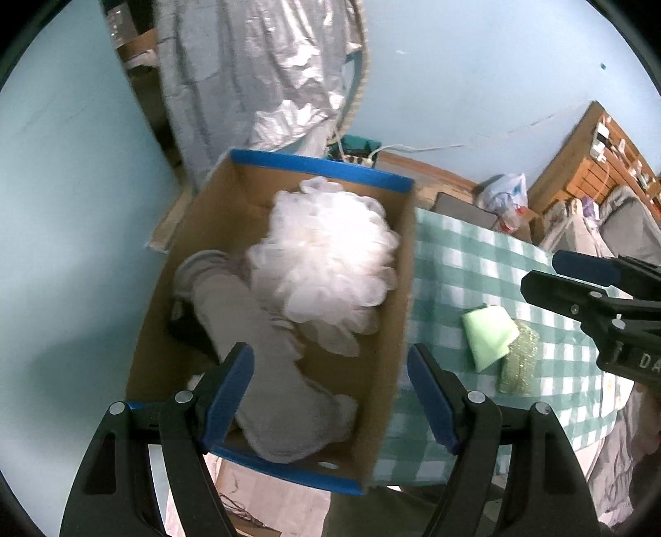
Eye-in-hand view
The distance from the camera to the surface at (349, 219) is 22.8 centimetres.
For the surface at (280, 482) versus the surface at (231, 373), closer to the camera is the surface at (231, 373).
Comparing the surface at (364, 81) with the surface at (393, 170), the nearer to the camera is the surface at (364, 81).
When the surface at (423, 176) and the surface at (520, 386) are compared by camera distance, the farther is the surface at (423, 176).
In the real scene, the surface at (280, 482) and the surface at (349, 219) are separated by 102.3 centimetres, point to point.
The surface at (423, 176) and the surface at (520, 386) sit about 133.1 centimetres from each other.
